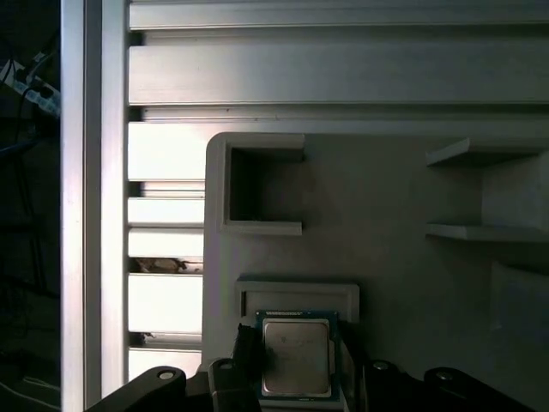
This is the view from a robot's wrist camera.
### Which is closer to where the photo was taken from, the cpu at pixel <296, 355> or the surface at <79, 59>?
The cpu at pixel <296, 355>, it seems.

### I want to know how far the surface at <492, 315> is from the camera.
Depth: 16.2 cm.

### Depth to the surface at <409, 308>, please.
Approximately 16.4 cm.

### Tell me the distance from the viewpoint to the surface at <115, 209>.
Looks like 17.9 cm.

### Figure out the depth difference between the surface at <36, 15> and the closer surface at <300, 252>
87.1 cm behind.

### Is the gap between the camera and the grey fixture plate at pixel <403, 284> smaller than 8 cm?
no

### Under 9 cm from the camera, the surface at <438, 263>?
no

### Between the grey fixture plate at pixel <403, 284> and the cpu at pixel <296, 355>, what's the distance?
Roughly 6.2 cm.

